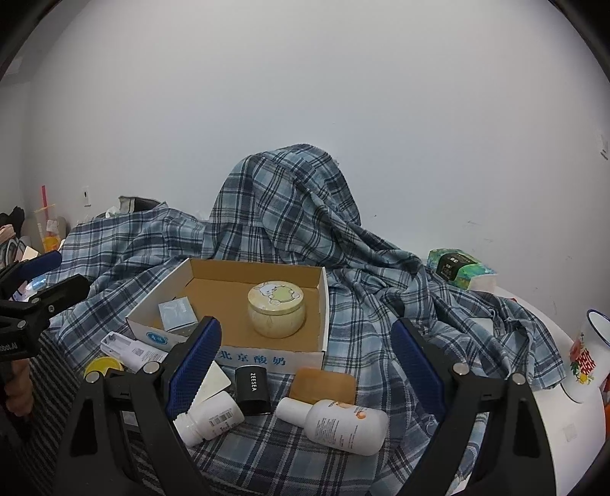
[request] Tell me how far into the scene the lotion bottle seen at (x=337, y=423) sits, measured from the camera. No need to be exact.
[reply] 13 centimeters
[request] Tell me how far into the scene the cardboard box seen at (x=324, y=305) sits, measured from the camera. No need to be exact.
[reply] 29 centimeters
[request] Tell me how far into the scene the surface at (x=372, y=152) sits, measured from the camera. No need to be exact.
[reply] 45 centimeters
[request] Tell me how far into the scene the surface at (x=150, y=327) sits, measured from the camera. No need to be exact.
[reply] 21 centimeters
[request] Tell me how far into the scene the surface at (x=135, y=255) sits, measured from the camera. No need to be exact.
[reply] 39 centimeters
